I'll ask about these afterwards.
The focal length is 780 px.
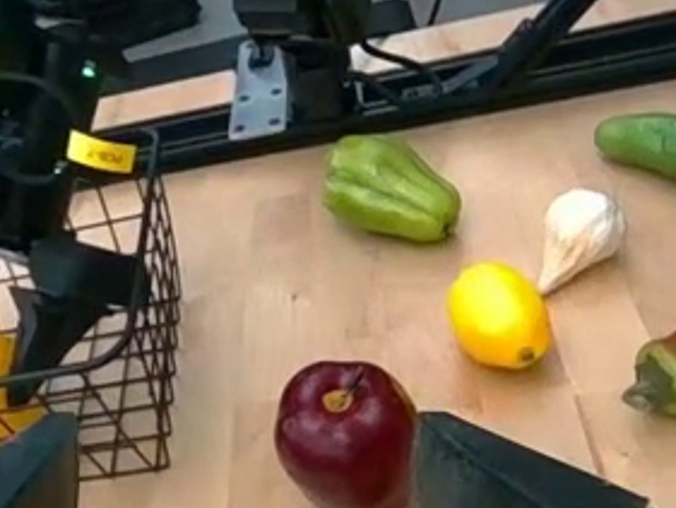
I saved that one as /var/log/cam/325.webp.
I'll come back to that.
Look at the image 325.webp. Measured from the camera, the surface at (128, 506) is 42.3 centimeters away.
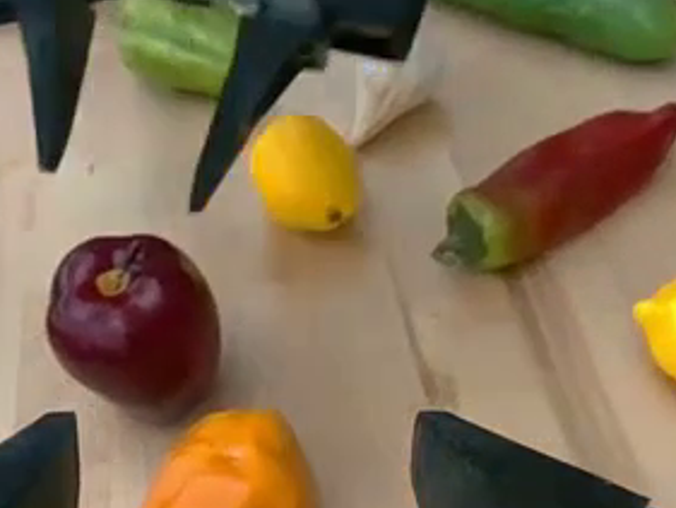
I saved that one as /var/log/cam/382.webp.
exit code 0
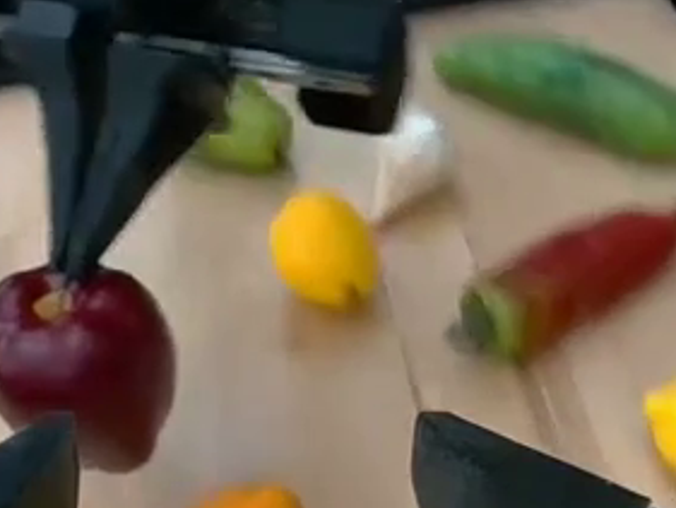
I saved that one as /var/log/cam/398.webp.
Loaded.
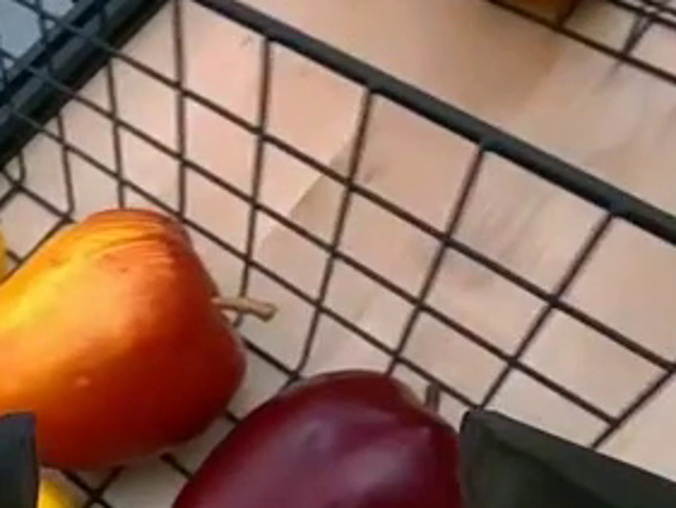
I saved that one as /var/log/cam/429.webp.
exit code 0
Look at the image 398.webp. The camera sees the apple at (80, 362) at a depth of 24.6 centimeters.
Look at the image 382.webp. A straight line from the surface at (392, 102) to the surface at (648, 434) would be 21.1 centimeters long.
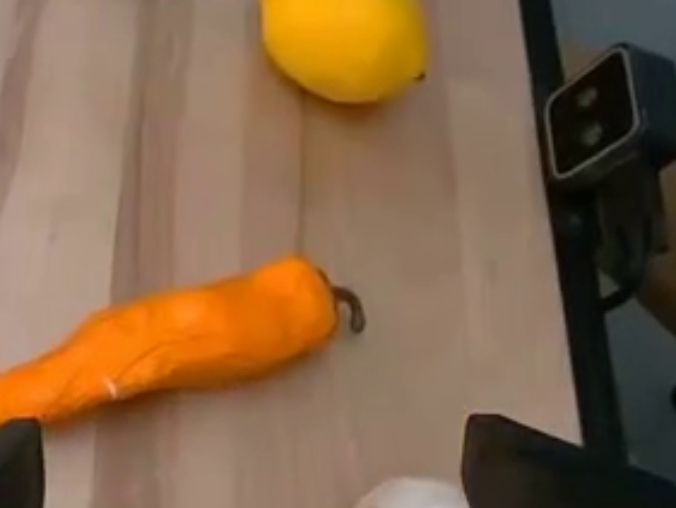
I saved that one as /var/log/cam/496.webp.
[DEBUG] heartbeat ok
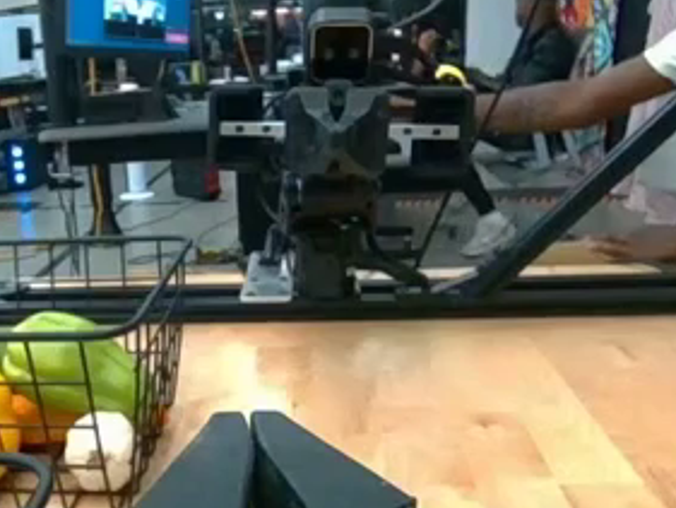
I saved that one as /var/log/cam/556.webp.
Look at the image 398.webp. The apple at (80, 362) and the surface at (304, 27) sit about 12.7 centimeters from each other.
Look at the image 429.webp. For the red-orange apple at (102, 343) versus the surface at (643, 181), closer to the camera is the red-orange apple at (102, 343).
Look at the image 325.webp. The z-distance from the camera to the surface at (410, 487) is 37.4 centimeters.
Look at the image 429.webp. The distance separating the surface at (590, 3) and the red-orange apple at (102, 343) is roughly 26.2 centimeters.
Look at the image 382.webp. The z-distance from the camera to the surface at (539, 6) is 48.6 centimeters.
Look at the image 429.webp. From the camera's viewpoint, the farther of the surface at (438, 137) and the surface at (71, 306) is the surface at (438, 137).
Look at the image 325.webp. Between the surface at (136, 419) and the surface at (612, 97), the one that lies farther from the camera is the surface at (612, 97).
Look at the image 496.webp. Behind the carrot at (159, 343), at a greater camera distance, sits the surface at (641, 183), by 10.5 centimeters.
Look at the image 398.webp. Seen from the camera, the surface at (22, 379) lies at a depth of 24.4 centimeters.
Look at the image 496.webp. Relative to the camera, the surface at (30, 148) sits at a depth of 27.1 centimeters.
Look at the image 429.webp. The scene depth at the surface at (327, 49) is 18.4 centimeters.
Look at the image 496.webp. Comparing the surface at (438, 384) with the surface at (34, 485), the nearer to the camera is the surface at (34, 485).
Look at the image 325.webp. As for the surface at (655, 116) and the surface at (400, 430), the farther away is the surface at (655, 116).
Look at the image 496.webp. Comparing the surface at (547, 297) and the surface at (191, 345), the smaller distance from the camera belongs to the surface at (191, 345).
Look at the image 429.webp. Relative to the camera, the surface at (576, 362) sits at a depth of 28.0 centimeters.
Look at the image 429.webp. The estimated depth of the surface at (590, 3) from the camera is 36.1 centimeters.
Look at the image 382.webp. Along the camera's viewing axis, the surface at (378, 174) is 43.5 centimeters out.
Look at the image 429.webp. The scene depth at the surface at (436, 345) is 28.1 centimeters.
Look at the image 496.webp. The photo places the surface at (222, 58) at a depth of 32.8 centimeters.
